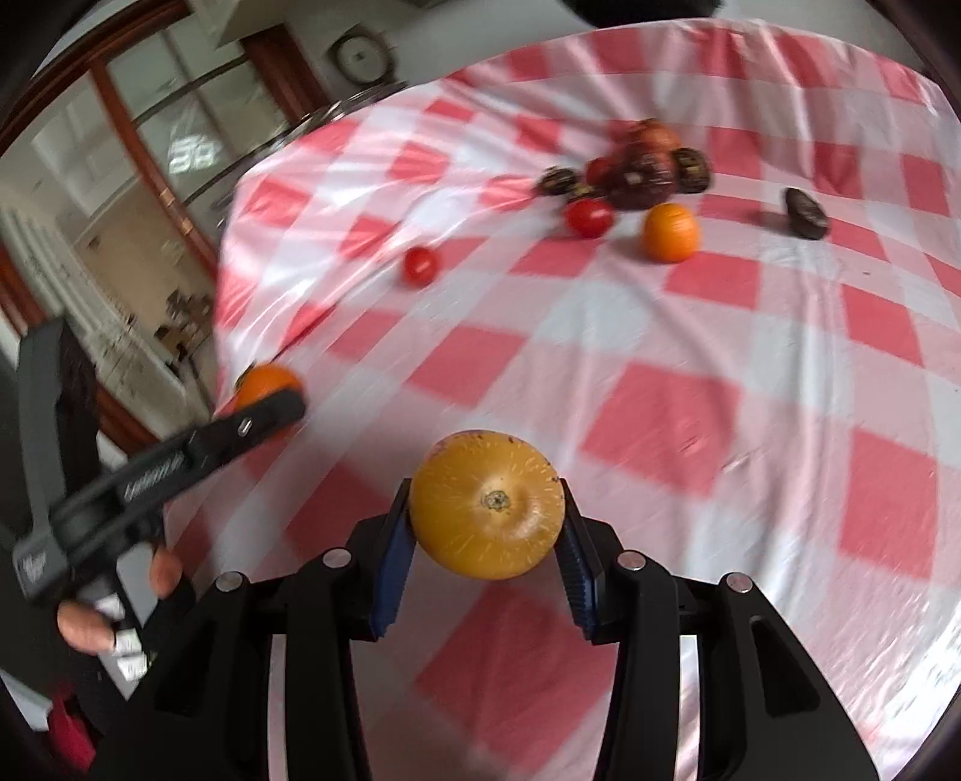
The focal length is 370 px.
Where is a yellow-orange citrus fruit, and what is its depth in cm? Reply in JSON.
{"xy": [485, 505], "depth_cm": 9.2}
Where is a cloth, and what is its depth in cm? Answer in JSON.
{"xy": [755, 405], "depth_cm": 12.4}
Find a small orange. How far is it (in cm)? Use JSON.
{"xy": [672, 231], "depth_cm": 18.3}
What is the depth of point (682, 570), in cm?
9.9
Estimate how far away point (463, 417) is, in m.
0.180
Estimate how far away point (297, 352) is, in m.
0.311
